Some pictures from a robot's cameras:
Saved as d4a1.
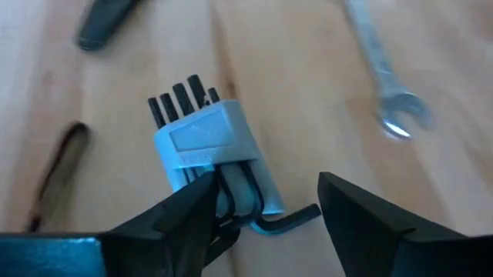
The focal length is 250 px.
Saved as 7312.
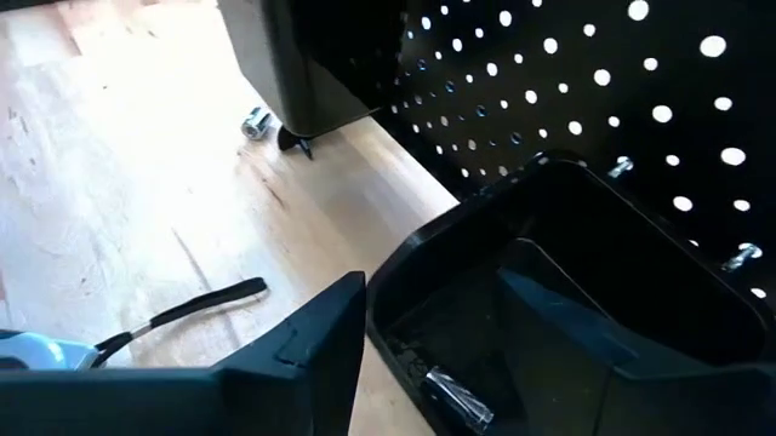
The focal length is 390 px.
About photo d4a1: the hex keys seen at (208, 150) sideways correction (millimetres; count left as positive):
27
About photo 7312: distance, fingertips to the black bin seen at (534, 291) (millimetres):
29
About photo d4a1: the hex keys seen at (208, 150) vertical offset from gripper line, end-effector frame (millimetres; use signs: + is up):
16
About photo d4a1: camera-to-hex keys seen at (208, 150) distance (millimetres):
103
